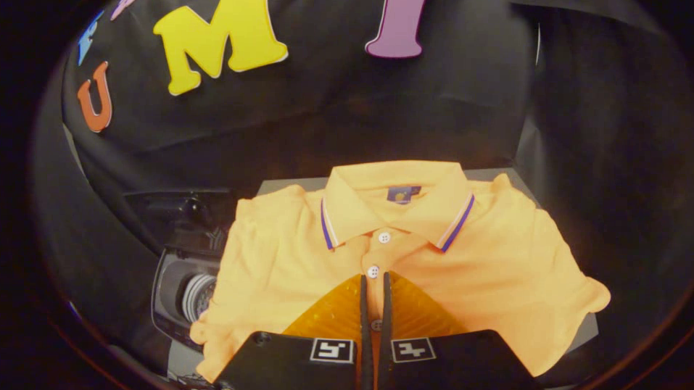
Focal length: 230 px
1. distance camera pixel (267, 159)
around 0.683 meters
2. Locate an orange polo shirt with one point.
(489, 259)
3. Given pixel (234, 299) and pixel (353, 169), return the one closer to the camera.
pixel (234, 299)
